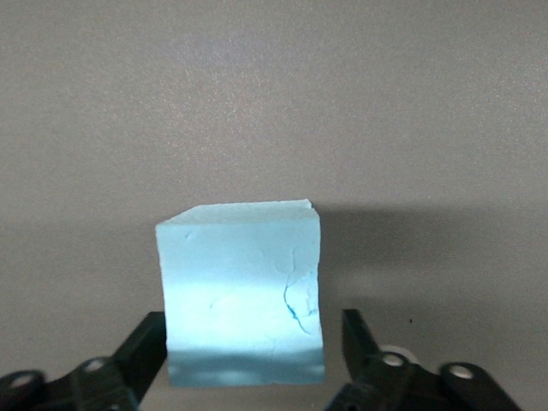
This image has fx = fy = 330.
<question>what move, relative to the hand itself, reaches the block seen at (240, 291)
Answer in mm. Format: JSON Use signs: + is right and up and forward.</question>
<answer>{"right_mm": -2, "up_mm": 39, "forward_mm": -50}</answer>
